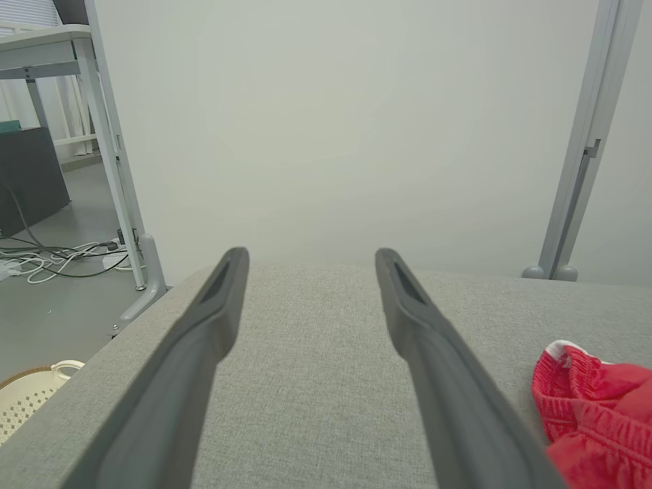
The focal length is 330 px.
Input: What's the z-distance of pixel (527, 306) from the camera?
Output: 14 inches
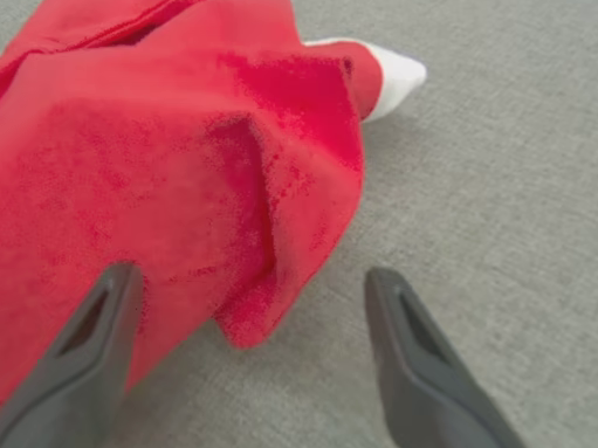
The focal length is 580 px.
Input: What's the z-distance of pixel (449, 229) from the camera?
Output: 7 inches
